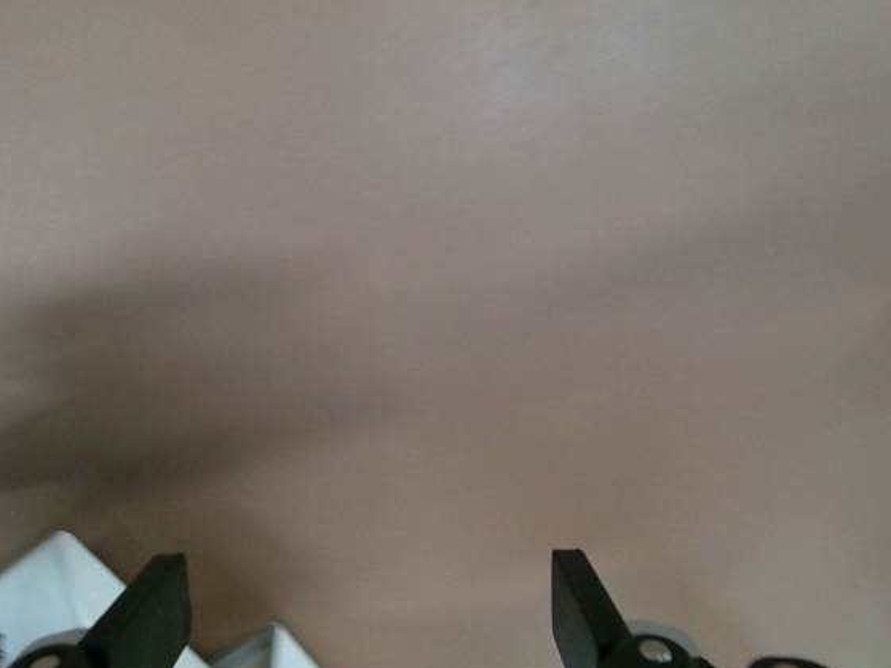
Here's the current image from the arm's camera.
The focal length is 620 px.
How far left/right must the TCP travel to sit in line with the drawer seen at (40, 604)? left: 24.9 centimeters
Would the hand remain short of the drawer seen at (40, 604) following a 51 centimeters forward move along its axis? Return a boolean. false
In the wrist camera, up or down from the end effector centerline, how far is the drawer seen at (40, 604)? down: 16.2 centimeters
